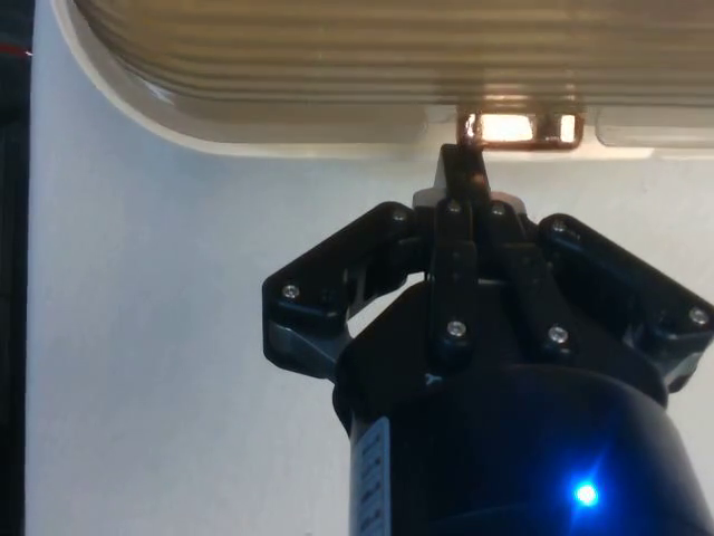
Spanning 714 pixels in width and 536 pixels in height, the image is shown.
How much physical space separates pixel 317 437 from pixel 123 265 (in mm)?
192

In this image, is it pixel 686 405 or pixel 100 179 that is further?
pixel 686 405

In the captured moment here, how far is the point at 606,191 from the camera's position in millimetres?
446

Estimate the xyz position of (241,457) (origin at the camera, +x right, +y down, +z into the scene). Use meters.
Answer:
(-0.091, 0.138, 0.530)

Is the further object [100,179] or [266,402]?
[266,402]

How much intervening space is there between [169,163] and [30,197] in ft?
0.321

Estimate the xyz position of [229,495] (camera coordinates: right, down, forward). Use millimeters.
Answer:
(-103, 172, 544)

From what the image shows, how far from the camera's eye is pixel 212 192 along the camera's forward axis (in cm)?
44.8

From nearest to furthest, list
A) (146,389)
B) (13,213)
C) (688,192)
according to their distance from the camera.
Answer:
1. (688,192)
2. (146,389)
3. (13,213)

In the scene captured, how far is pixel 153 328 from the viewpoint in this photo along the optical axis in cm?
48.7

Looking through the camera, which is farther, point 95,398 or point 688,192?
point 95,398

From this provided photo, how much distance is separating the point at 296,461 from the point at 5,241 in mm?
837

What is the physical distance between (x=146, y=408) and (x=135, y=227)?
0.143 m

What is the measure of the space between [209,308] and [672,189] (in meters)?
0.322

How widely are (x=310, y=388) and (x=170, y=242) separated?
0.147 meters

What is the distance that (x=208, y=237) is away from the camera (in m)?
0.460

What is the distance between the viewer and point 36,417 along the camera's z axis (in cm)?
51.6

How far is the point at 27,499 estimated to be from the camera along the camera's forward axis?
54.4 centimetres

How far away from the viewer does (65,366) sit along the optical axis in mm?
499

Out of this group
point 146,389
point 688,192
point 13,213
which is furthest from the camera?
point 13,213

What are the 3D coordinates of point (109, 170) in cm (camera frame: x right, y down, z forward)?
(-16.2, -7.1, 44.4)

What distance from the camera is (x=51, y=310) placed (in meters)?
0.482

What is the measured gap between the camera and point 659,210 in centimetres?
45.1
